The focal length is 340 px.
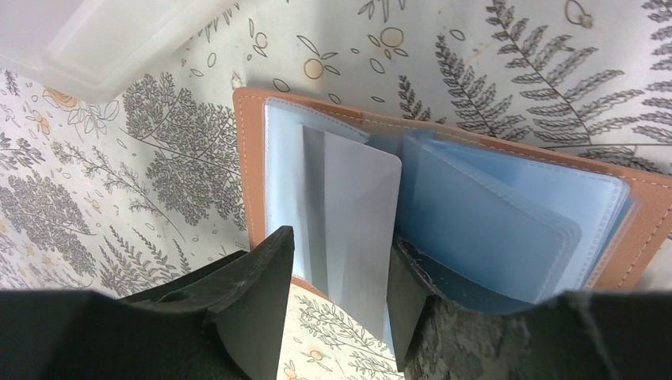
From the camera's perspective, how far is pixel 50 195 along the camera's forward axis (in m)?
0.285

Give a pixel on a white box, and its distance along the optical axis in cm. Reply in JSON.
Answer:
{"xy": [103, 39], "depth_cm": 12.6}

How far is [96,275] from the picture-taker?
1.016 ft

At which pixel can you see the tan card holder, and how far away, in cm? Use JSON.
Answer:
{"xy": [246, 158], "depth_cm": 16.0}

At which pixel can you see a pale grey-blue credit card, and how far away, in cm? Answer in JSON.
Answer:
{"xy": [360, 229], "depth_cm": 13.6}

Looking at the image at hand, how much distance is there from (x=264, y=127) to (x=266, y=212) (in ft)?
0.148

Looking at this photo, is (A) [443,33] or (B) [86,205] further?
(B) [86,205]

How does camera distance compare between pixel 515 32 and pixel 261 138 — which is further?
pixel 261 138

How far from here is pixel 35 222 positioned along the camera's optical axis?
1.058 feet

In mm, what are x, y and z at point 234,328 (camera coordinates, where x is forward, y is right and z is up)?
(68, -21, -27)

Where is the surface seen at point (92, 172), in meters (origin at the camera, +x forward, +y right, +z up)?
(0.241, -0.175, 0.015)

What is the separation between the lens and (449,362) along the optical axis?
0.202 ft

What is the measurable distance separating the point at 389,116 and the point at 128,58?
103mm

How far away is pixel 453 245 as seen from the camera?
0.118m

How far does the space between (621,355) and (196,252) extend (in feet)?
0.749

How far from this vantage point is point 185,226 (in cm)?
21.8

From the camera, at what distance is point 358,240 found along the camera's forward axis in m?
0.139

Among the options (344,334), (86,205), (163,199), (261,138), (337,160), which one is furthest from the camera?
(86,205)

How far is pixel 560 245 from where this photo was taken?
0.101m
